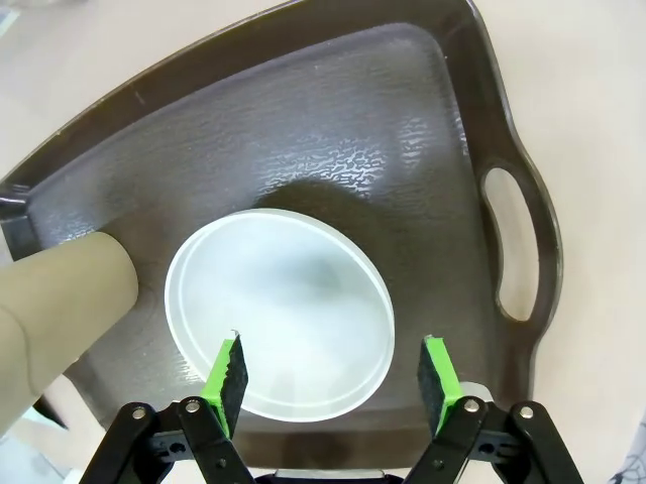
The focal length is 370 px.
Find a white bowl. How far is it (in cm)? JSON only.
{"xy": [278, 314], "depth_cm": 21.5}
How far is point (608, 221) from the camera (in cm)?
16.7
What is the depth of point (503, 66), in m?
0.154
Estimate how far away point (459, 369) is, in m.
0.214
